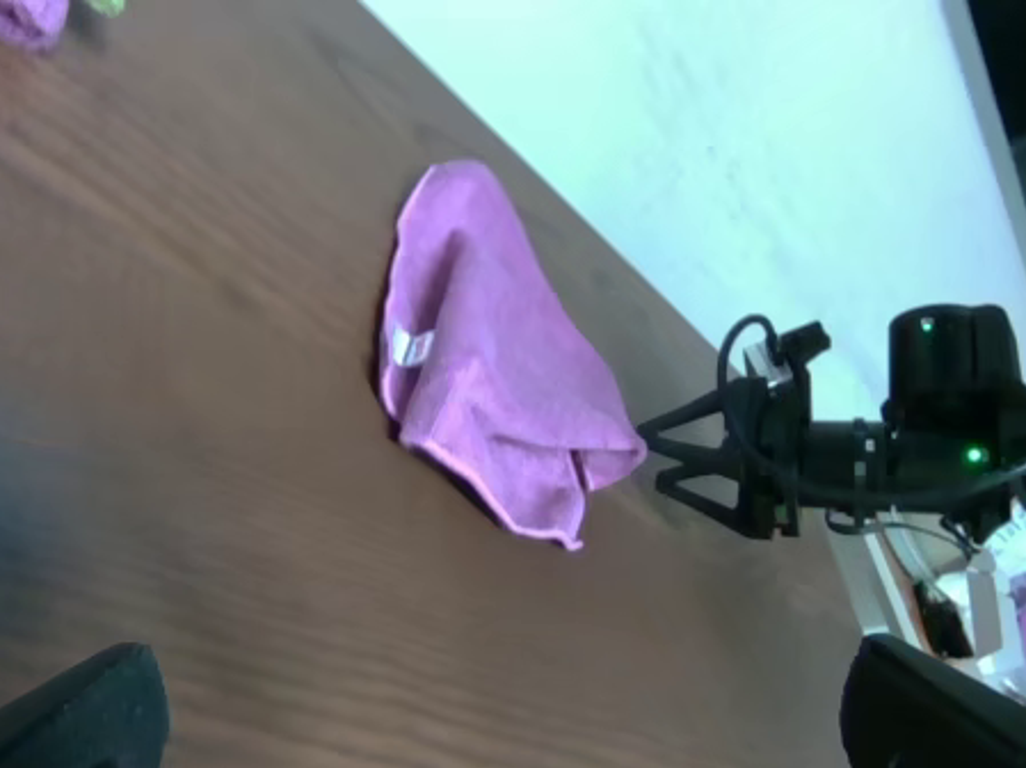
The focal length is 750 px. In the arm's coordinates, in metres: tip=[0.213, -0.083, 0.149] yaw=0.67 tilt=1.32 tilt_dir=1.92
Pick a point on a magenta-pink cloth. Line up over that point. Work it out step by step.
Magenta-pink cloth: at (501, 398)
Going straight down, the gripper lands: below the image
Gap right in the image ≈ 0.154 m
Gap up in the image ≈ 0.224 m
Image right, in the arm's axes = (cos(yaw), sin(yaw)) = (cos(0.67), sin(0.67)) = (0.784, 0.621)
Image up, in the arm's axes = (-sin(yaw), cos(yaw)) = (-0.621, 0.784)
Move = gap right × image right + gap up × image up = 0.154 × (0.784, 0.621) + 0.224 × (-0.621, 0.784) = (-0.018, 0.271) m
Target = tip + move = (0.213, -0.083) + (-0.018, 0.271) = (0.195, 0.188) m
Length of the move = √((-0.018)² + 0.271²) = 0.272 m
Already lined up (within 0.02 m)? 0.272 ≥ 0.02, so no
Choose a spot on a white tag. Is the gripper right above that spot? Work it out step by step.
White tag: at (410, 346)
Going straight down, the gripper lands: below the image
Gap right in the image ≈ 0.113 m
Gap up in the image ≈ 0.247 m
Image right, in the arm's axes = (cos(yaw), sin(yaw)) = (cos(0.67), sin(0.67)) = (0.784, 0.621)
Image up, in the arm's axes = (-sin(yaw), cos(yaw)) = (-0.621, 0.784)
Move = gap right × image right + gap up × image up = 0.113 × (0.784, 0.621) + 0.247 × (-0.621, 0.784) = (-0.065, 0.264) m
Target = tip + move = (0.213, -0.083) + (-0.065, 0.264) = (0.148, 0.181) m
Length of the move = √((-0.065)² + 0.264²) = 0.272 m
Lined up (within 0.02 m)? 0.272 ≥ 0.02, so no
